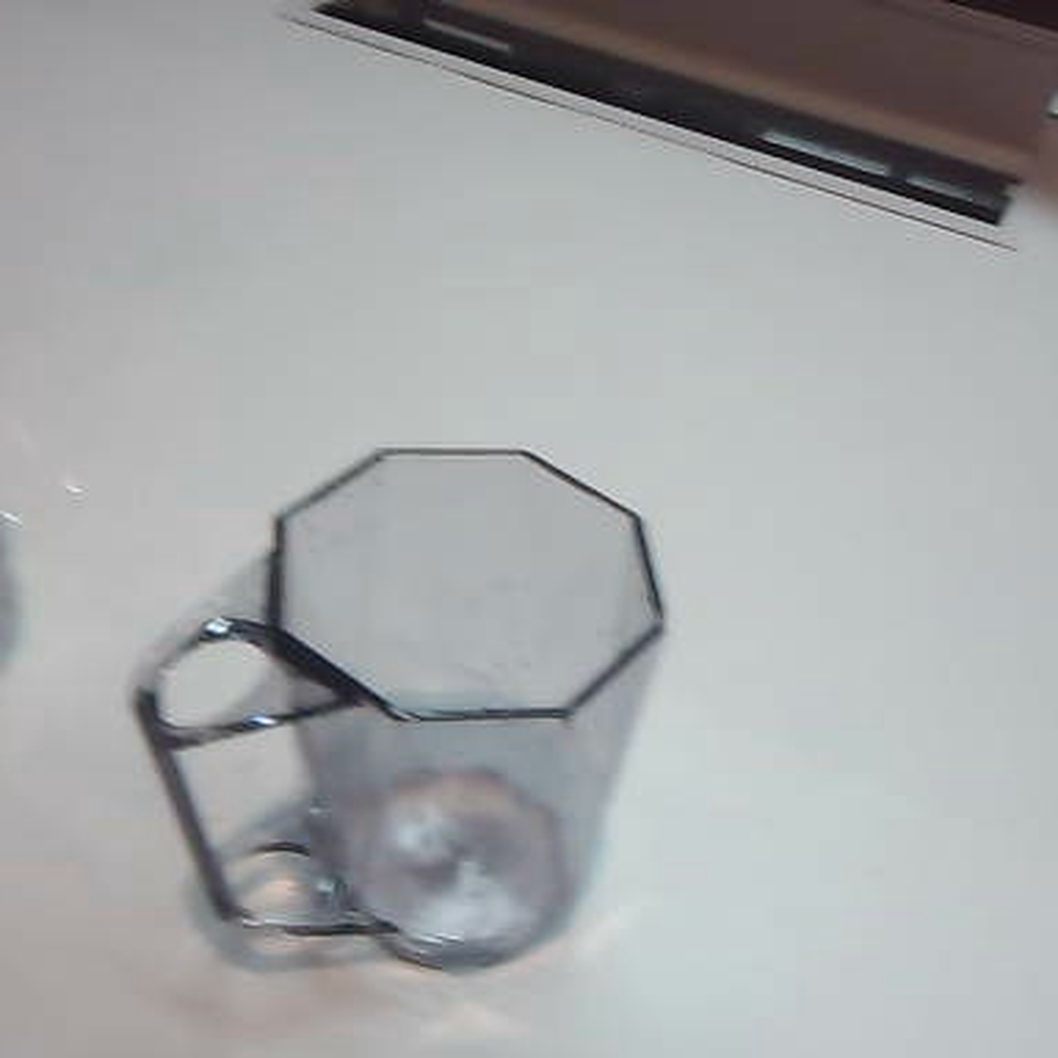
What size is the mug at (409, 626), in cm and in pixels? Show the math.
Physical span ≈ 12.3 cm
Endpoints: (314, 935), (463, 452)
Apparent span = sqrt((463 - 314)^2 + (935 - 452)^2) = 505 px
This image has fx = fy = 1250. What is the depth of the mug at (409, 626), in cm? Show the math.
Depth = focal length * physical span / apparent span = 1250 * 12.3 / 505 = 30.4 cm
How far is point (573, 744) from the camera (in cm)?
24.2
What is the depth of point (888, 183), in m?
0.613
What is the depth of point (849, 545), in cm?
42.7
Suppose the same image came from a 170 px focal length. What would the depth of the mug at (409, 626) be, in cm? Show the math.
Depth = focal length * physical span / apparent span = 170 * 12.3 / 505 = 4.1 cm
